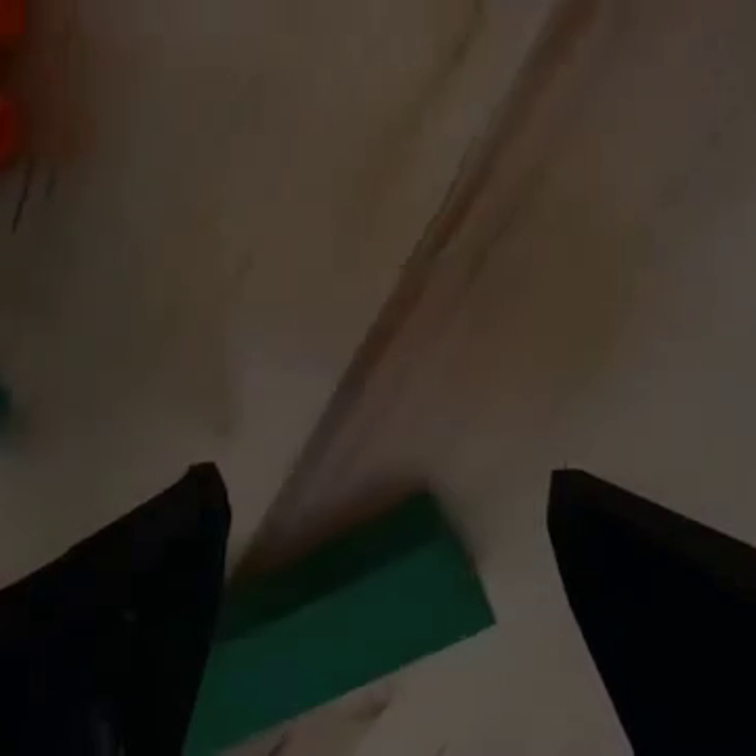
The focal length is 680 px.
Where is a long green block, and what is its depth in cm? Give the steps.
Location: (381, 599)
Edge pixels: (288, 569), (344, 691)
Apparent span = √((344 − 288)² + (691 − 569)²) = 134 px
Actual span ≈ 2.6 cm
Depth = focal length × actual span ÷ apparent span = 680 × 2.6 ÷ 134 = 13.2 cm
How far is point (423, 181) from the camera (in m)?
0.106
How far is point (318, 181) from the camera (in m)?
0.105
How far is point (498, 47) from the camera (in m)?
0.099
